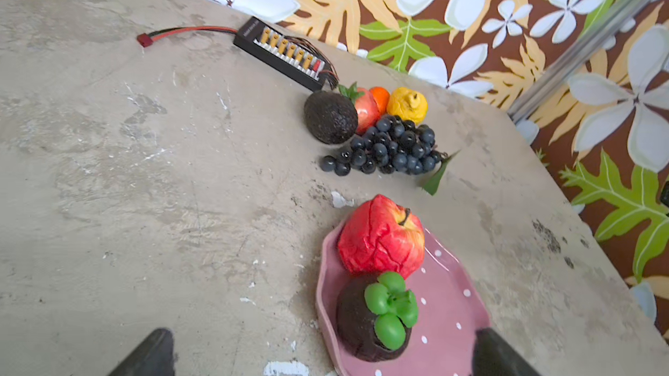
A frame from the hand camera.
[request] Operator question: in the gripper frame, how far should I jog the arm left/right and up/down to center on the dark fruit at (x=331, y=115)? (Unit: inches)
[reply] 0.4in right, 2.8in down.
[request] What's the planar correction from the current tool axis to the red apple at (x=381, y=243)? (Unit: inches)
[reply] 1.9in right, 4.5in down.
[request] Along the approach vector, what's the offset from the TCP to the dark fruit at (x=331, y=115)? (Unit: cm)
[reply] 32.9cm.
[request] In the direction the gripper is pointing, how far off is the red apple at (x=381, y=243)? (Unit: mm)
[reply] 172mm.
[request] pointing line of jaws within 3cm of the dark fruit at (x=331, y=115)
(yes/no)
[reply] No.
